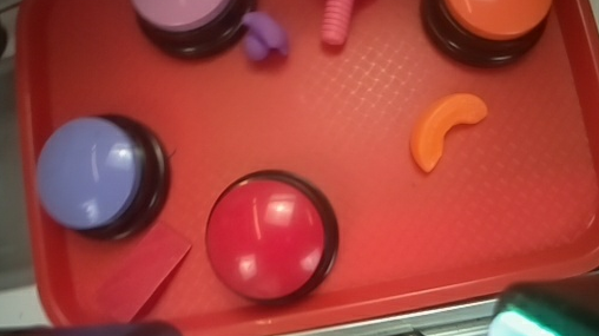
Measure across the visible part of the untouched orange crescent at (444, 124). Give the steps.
Physical size ≈ 6.0 cm
Edges: (412, 157), (475, 94)
Size in pixels = sqrt((475 - 412)^2 + (157 - 94)^2) = 89 px
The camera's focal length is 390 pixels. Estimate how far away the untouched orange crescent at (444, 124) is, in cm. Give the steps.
Distance = focal length * physical size / size in pixels = 390 * 6.0 / 89 = 26.3 cm
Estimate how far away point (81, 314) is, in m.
0.264
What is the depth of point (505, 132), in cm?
26.5
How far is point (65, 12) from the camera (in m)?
0.280
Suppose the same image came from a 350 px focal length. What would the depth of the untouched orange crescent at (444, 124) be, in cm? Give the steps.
Distance = focal length * physical size / size in pixels = 350 * 6.0 / 89 = 23.6 cm
